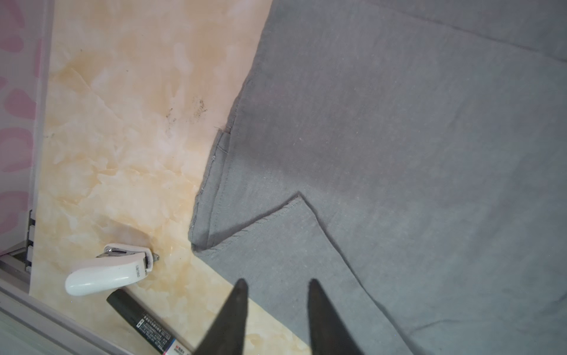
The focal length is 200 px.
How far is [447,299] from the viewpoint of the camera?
0.520ft

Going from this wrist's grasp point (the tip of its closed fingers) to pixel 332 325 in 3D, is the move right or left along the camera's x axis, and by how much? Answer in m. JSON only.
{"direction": "right", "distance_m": 0.019}

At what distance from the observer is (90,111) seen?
19.7 cm

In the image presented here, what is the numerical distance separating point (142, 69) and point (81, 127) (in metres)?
0.091

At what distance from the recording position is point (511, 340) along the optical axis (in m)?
0.154

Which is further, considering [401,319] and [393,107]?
[401,319]

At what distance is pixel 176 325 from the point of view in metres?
0.217

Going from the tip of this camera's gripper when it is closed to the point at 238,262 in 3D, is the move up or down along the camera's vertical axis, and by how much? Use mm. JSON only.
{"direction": "down", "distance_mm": 25}

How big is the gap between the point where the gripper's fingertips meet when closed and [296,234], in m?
0.083

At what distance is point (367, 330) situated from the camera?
176mm

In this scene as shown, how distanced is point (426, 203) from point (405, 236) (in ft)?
0.095

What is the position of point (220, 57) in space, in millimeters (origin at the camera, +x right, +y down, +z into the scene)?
(-47, -94, 167)

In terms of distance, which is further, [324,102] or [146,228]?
[146,228]

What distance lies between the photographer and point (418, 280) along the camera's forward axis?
6.32 inches

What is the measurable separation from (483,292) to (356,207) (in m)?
0.113

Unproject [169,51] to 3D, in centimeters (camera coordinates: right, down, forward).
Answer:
(-9.4, -10.3, 17.4)

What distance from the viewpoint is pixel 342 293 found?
0.174 meters

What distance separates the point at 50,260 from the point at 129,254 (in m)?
0.127

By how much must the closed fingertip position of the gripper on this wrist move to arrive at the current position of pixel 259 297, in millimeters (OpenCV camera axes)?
(-16, 58, 98)

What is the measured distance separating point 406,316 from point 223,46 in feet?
0.858

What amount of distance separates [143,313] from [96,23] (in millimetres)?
273

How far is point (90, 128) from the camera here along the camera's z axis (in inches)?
7.88

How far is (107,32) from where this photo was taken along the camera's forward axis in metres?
0.182

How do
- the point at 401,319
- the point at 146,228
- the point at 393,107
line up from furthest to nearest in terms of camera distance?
1. the point at 146,228
2. the point at 401,319
3. the point at 393,107

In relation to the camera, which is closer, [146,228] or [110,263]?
[110,263]

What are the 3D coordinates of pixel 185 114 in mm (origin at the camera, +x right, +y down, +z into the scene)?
(-82, -54, 180)

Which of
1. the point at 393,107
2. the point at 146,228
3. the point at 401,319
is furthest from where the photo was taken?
the point at 146,228
